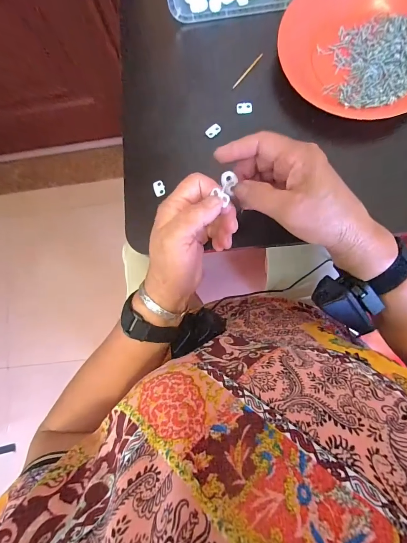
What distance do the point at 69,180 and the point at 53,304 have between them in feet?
1.87

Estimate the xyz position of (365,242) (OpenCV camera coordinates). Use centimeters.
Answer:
(13.6, -2.4, 23.8)

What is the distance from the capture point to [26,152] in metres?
1.32

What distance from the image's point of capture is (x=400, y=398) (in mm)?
186

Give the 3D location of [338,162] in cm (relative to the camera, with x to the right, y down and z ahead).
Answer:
(17.3, -14.0, 36.6)

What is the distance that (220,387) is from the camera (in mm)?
212

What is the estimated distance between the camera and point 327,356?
222 millimetres

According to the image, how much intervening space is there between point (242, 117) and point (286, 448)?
350 millimetres

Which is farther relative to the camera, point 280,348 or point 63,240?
point 63,240

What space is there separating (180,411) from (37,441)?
192mm

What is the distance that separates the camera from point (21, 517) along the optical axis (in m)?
0.18

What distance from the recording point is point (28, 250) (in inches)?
48.75

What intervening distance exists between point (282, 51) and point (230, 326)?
0.33 m

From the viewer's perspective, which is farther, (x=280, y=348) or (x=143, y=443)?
(x=280, y=348)

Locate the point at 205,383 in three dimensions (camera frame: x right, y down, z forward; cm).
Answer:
(0.1, 8.5, 21.6)

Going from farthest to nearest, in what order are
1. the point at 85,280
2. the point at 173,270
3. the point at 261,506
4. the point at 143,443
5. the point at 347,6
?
the point at 85,280 > the point at 347,6 > the point at 173,270 > the point at 143,443 > the point at 261,506

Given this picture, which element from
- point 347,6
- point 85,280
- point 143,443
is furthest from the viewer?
point 85,280

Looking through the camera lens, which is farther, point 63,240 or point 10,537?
point 63,240

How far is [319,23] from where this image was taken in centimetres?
34.2

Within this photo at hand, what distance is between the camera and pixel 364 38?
349 millimetres

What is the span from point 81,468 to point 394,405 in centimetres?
22.6

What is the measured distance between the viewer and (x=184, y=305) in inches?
11.43

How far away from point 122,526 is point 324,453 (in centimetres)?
11.8
